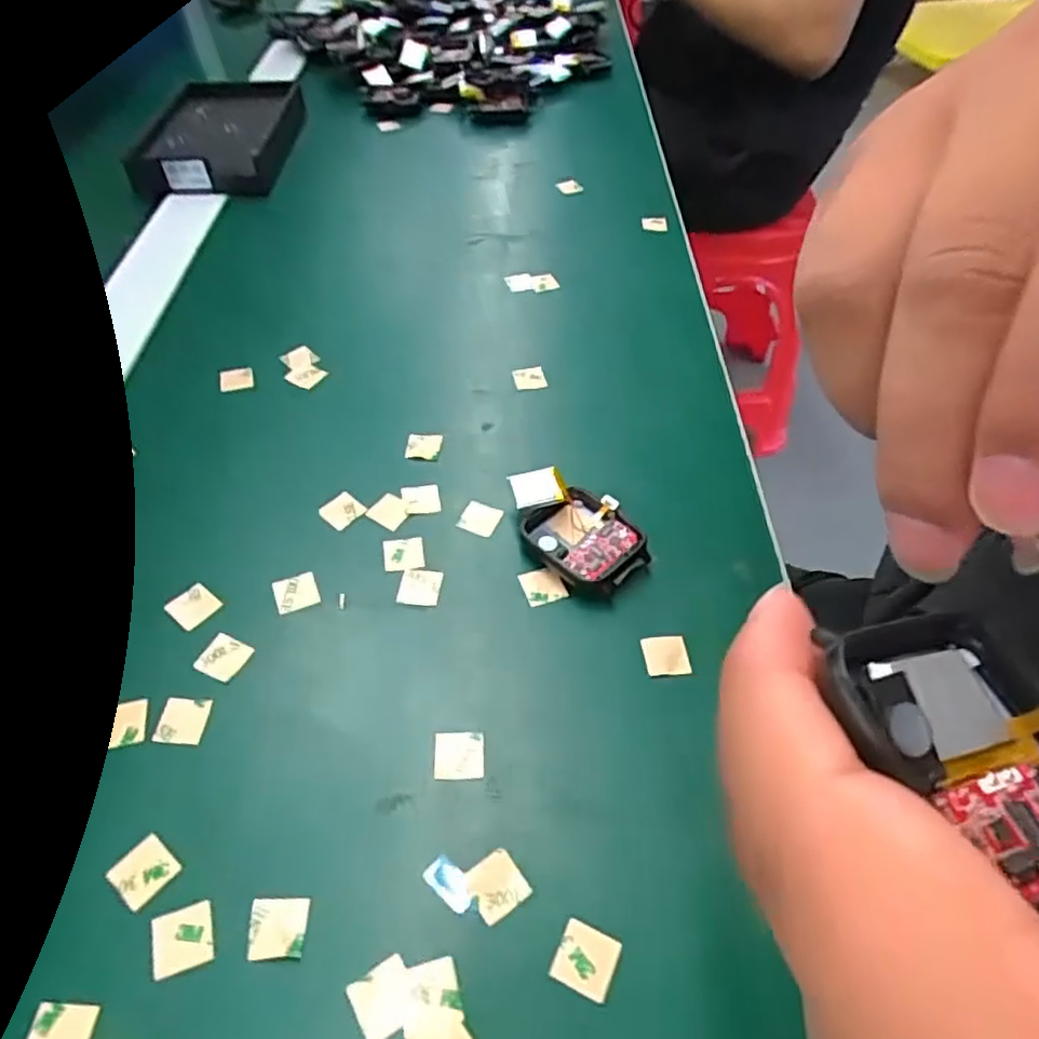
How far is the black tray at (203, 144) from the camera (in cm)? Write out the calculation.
Edge pixels: (128, 153), (298, 138)
Physical size ≈ 12.2 cm
Apparent size = sqrt((298 - 128)^2 + (153 - 138)^2) = 171 px
Focal length ≈ 700 px
Distance = focal length * physical size / apparent size = 700 * 12.2 / 171 = 49.9 cm
